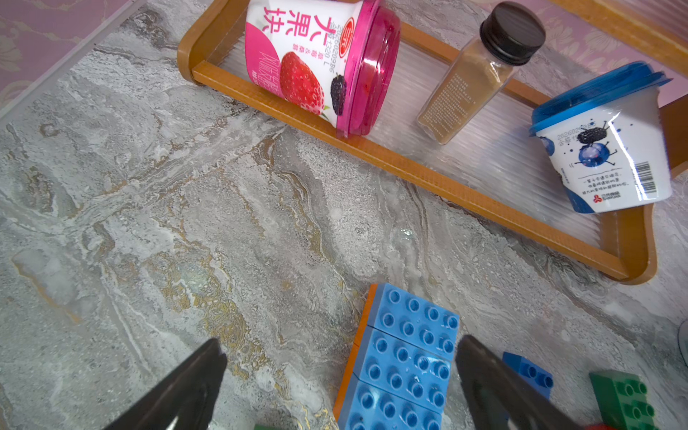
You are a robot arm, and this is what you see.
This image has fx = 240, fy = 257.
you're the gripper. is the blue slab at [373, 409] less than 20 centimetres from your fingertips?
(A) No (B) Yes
(B)

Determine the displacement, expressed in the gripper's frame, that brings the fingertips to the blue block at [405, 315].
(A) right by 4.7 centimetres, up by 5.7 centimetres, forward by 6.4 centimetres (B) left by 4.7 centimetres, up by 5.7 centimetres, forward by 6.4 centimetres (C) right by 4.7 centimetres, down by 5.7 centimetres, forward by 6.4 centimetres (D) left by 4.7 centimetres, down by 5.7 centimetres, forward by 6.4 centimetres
(C)

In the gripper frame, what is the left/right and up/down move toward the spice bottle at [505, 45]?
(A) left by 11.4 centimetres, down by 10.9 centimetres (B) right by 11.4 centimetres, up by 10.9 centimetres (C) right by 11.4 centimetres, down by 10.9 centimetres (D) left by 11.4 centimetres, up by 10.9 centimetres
(B)

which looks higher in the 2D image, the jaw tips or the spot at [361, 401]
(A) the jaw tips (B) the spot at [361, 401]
(A)

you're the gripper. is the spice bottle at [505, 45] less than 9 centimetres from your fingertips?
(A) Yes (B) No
(B)

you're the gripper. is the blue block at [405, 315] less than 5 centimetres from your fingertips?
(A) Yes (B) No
(B)

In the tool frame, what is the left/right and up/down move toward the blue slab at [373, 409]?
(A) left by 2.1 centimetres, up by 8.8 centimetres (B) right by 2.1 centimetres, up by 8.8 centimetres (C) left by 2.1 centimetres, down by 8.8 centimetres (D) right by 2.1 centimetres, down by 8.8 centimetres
(D)

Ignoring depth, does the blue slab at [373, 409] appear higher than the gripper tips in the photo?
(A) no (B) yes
(A)

